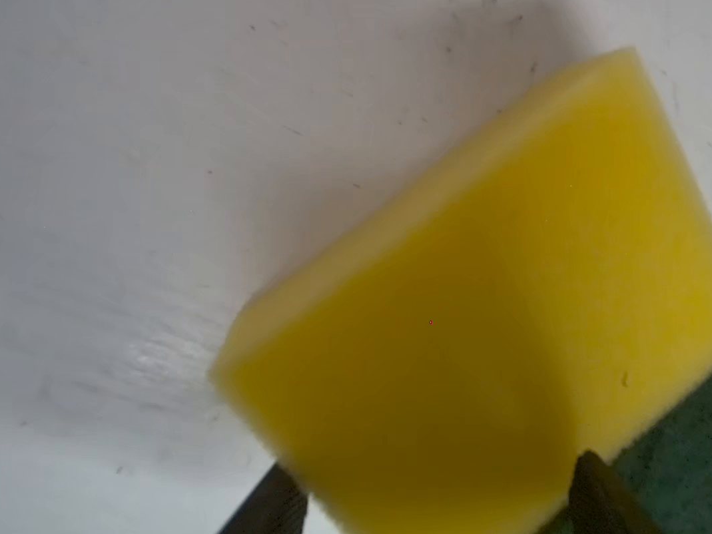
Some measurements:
The point at (571, 289) is how far from the camera?
84 millimetres
From where this photo was taken, how far away is the point at (198, 340)?
116 millimetres
what is distance of the point at (416, 359) to the camera
85 millimetres
